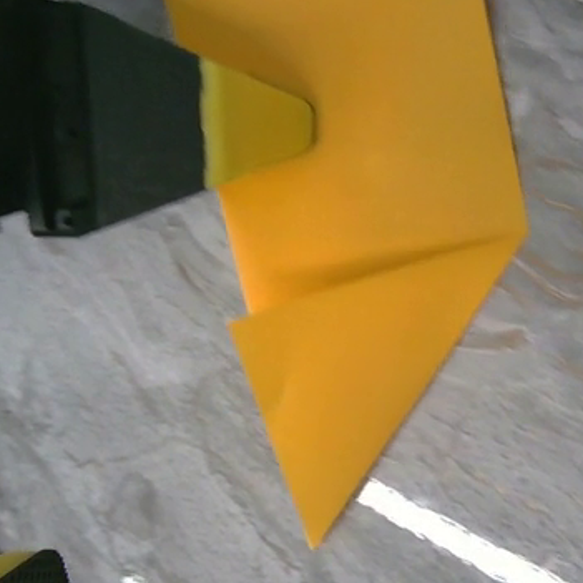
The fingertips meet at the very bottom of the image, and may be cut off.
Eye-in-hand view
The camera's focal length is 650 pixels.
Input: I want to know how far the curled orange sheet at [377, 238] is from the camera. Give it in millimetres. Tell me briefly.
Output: It's about 211 mm away.
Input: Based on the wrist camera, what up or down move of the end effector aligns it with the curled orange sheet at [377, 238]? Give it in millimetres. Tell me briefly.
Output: That's 9 mm up, gripper frame.
